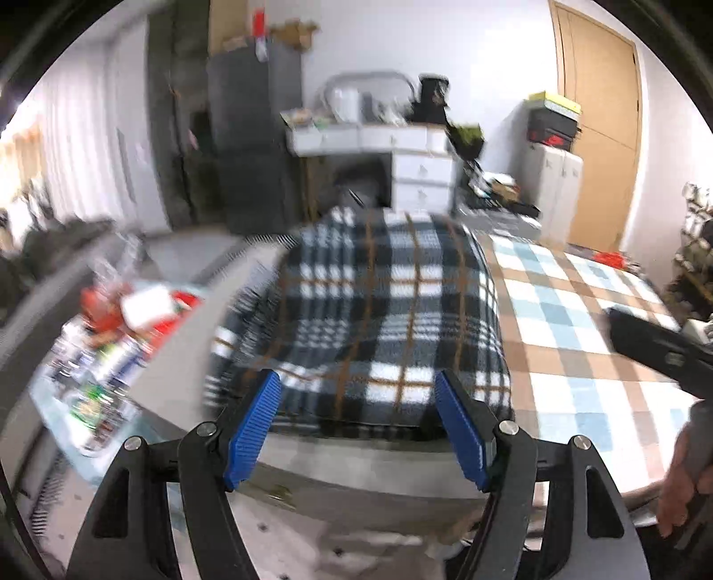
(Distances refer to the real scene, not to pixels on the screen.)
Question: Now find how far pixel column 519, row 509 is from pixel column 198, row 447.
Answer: ~84 millimeters

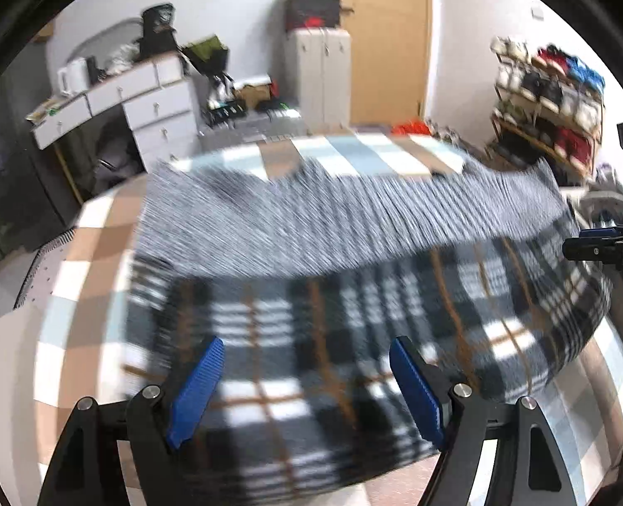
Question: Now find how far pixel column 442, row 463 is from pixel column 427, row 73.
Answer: ~2134 millimeters

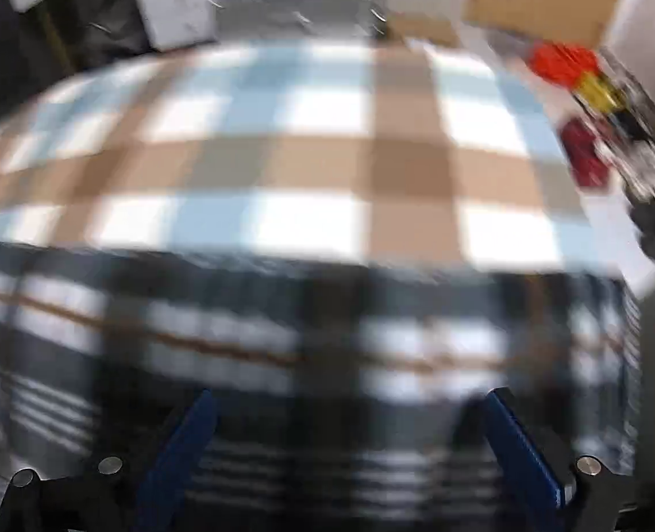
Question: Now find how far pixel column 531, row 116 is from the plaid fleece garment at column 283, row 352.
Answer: ~289 millimeters

